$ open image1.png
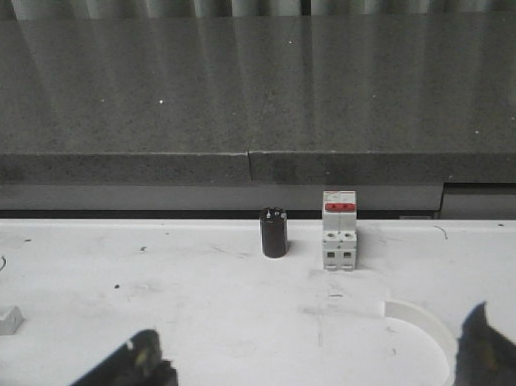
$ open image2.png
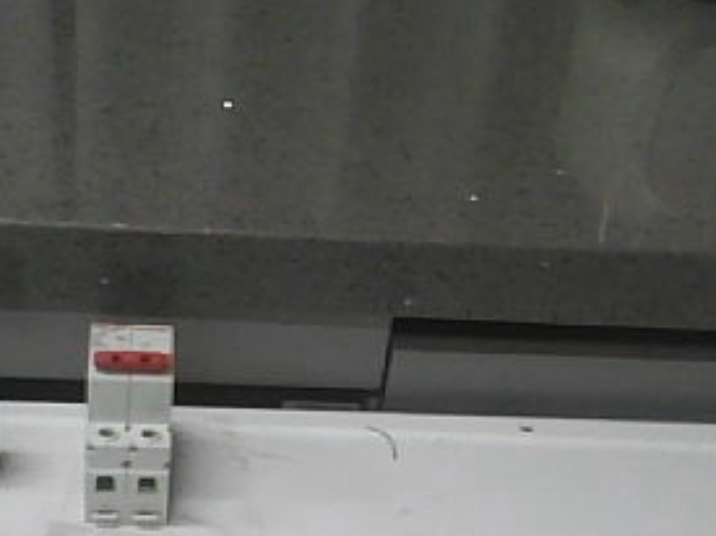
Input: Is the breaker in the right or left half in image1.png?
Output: right
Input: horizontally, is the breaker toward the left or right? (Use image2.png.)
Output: left
